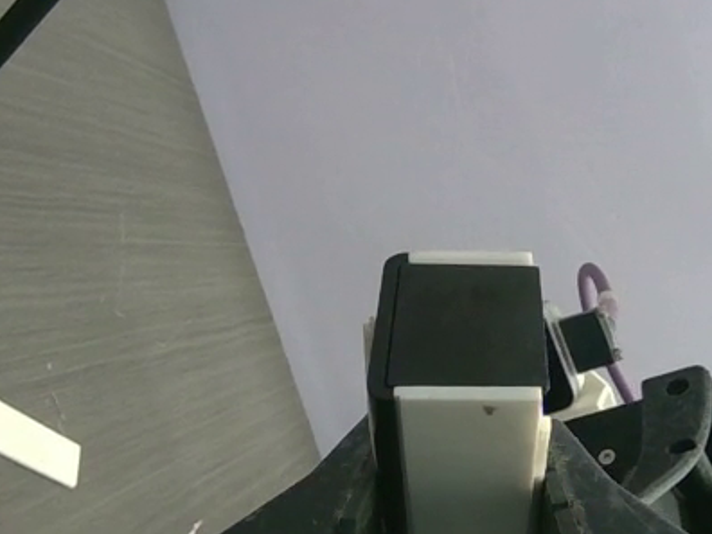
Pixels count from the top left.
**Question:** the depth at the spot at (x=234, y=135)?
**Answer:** roughly 89.7cm

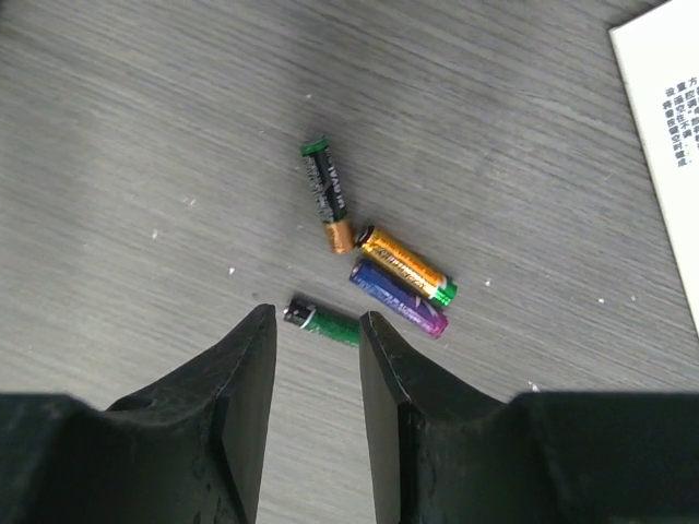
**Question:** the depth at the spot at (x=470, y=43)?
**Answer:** roughly 15.1cm

